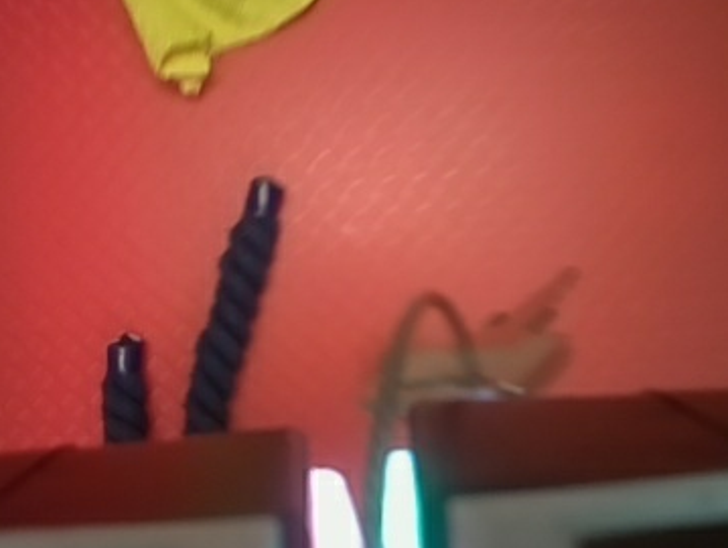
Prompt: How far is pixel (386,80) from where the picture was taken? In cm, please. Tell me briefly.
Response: Depth: 24.0 cm.

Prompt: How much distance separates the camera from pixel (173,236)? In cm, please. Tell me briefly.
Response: Looks like 24.3 cm.

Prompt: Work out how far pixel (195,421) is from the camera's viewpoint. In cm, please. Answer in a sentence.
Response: Pixel (195,421) sits about 23.2 cm away.

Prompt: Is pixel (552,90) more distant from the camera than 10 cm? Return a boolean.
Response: True

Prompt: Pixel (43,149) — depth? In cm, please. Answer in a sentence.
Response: Its depth is about 24.3 cm.

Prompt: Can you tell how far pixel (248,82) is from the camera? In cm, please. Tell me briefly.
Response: 24.1 cm, roughly.

